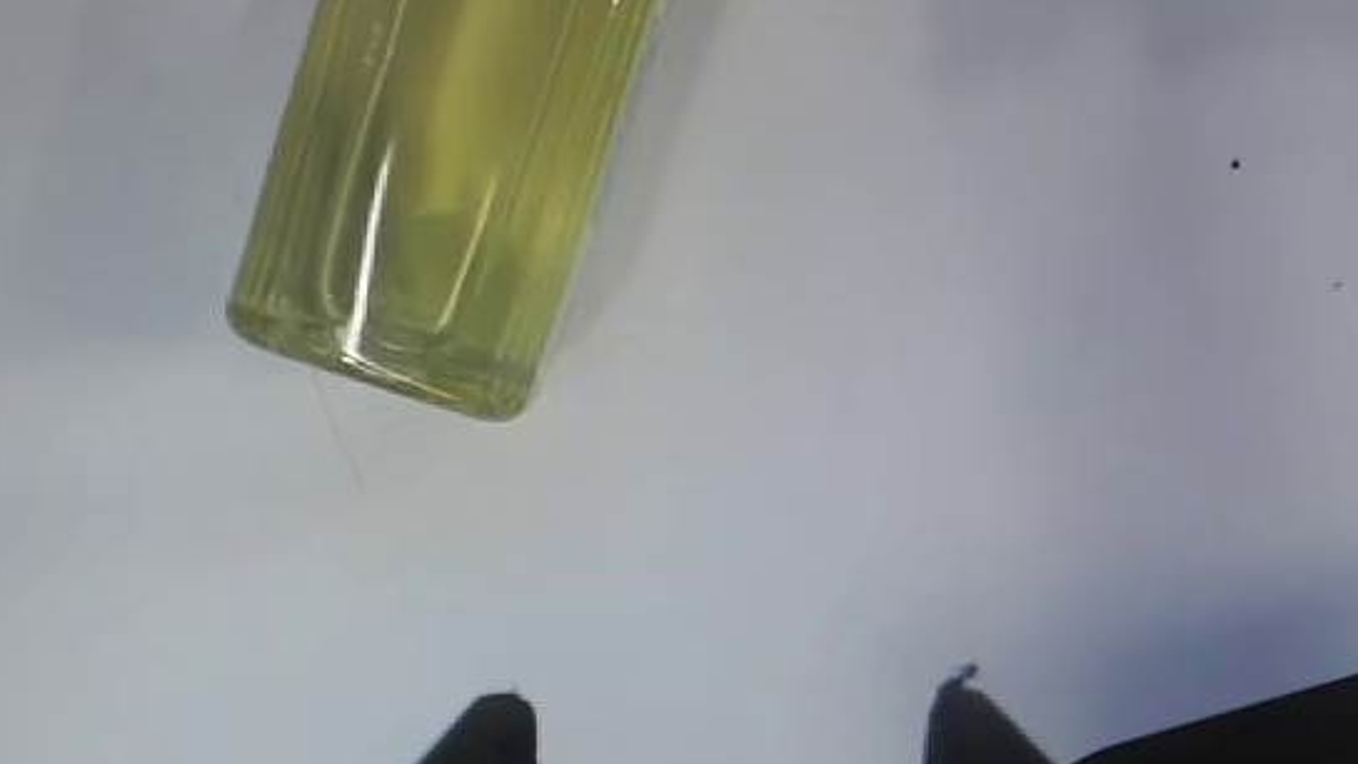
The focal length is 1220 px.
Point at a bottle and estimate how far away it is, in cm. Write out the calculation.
Position in the image: (475, 46)
Opposite edges: (301, 67), (606, 163)
Size in pixels = sqrt((606 - 301)^2 + (163 - 67)^2) = 320 px
Actual size: about 5.7 cm
Depth = focal length * actual size / size in pixels = 1220 * 5.7 / 320 = 21.7 cm
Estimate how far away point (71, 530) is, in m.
0.286
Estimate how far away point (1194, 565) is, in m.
0.315
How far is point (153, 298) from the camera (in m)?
0.277
